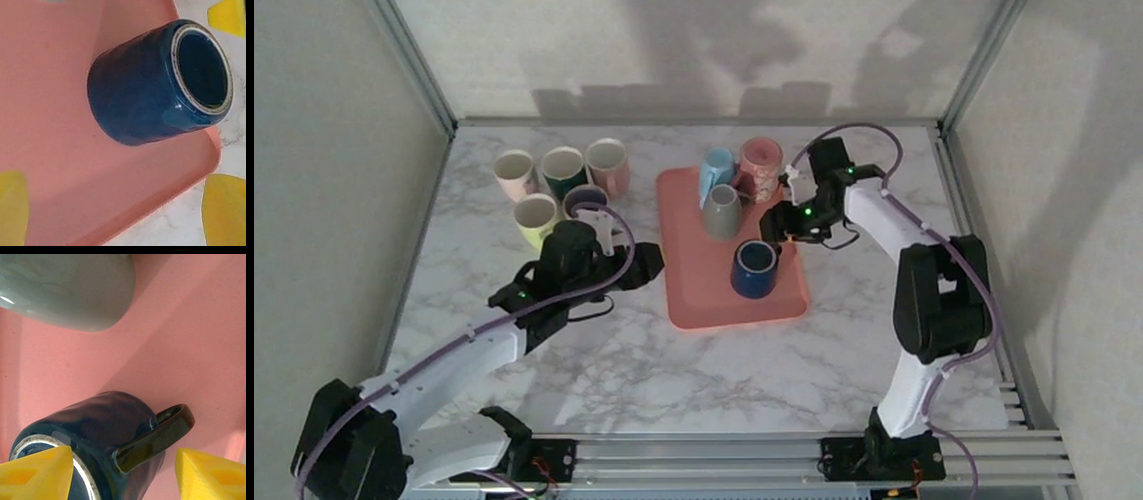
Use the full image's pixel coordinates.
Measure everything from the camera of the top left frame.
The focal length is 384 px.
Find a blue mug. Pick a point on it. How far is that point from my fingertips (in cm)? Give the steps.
Where the fingertips would meet: pixel (116, 192), depth ≈ 9.5 cm
Blue mug: pixel (148, 95), depth ≈ 27.0 cm
Forward = object depth - fingertip depth = 27.0 - 9.5 = 17.5 cm
Right of the fingertips ≈ 2.4 cm
Down from the fingertips ≈ -1.4 cm
Total distance = √(forward² + right² + down²) = √(17.5² + 2.4² + (-1.4)²) = 17.7 cm
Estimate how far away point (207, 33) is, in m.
0.293
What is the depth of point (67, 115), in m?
0.297
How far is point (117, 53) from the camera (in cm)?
30.4
